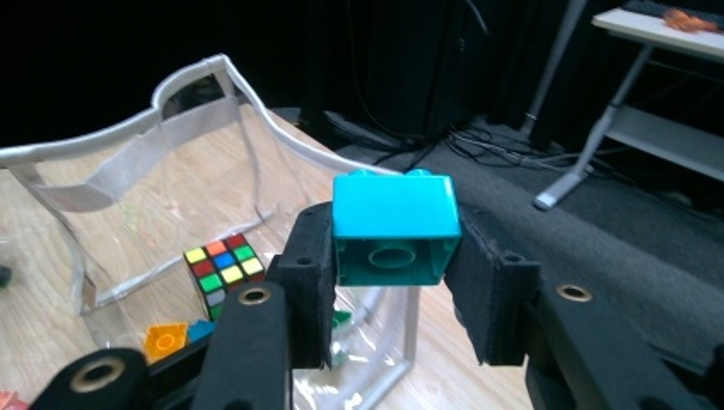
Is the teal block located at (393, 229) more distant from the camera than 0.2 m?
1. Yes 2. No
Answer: 2.
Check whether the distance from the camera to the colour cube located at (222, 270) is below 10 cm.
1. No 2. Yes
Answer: 1.
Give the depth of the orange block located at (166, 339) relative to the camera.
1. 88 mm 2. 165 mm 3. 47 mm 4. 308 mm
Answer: 4.
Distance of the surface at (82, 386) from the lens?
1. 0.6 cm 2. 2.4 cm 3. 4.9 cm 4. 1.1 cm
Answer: 3.
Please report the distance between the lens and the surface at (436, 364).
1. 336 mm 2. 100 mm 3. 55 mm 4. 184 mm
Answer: 1.
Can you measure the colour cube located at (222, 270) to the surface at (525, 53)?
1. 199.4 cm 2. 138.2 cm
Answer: 1.
